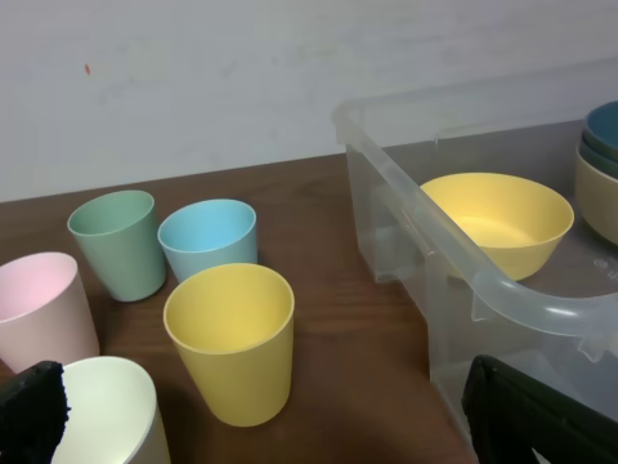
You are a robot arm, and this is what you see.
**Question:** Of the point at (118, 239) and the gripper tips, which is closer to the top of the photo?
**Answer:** The point at (118, 239) is nearer the top of the photo than the gripper tips.

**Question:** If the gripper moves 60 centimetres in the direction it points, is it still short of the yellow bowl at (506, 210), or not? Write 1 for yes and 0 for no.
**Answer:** 0

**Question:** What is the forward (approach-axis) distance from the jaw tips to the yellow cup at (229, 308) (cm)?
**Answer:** 16 centimetres ahead.

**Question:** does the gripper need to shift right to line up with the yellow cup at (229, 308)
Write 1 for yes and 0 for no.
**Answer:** 0

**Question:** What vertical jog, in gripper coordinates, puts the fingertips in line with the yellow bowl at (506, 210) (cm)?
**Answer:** Go 7 centimetres down.

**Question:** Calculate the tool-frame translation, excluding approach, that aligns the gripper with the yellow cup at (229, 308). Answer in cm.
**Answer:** Move the gripper 2 centimetres left and 10 centimetres down.

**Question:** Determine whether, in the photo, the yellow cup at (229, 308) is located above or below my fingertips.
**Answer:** In the photo, the yellow cup at (229, 308) is above the fingertips.

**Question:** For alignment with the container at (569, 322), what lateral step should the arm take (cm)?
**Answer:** It's 11 centimetres right.

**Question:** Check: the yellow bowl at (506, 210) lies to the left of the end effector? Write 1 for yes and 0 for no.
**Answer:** 0

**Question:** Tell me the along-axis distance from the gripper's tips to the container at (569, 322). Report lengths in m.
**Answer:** Approximately 0.04 metres.

